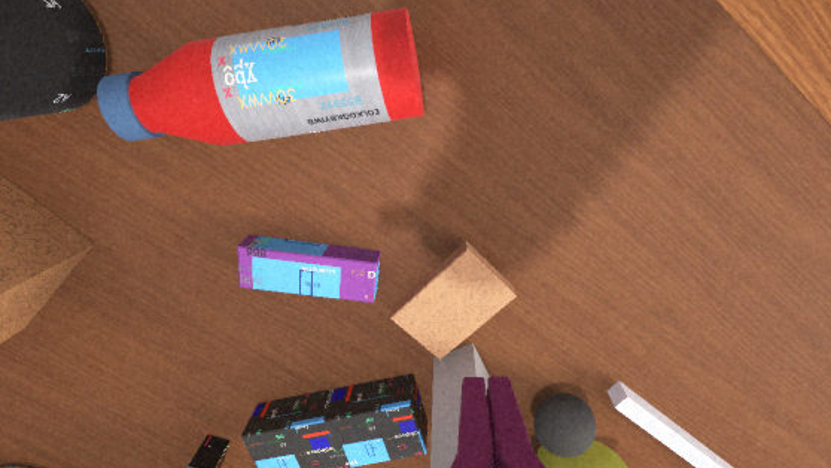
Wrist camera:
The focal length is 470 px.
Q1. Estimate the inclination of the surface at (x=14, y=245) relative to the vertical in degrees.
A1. 0

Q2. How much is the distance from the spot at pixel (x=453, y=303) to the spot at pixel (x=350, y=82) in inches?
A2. 5.3

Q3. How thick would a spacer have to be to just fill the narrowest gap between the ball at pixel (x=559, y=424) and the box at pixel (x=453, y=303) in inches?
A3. 2.7

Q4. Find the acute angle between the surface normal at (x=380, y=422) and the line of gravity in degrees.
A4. 0

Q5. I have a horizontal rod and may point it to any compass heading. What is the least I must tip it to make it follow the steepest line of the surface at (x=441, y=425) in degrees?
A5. 90

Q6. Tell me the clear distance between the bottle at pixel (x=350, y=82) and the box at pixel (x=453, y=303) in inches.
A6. 3.0

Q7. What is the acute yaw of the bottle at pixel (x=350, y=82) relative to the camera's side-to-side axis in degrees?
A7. 10

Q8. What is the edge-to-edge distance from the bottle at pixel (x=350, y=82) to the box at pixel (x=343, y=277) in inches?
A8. 2.2

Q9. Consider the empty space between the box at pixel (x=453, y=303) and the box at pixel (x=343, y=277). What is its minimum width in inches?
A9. 0.6

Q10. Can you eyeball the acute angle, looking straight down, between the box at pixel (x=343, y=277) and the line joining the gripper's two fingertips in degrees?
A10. 8

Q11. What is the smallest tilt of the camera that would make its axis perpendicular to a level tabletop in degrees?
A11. 20

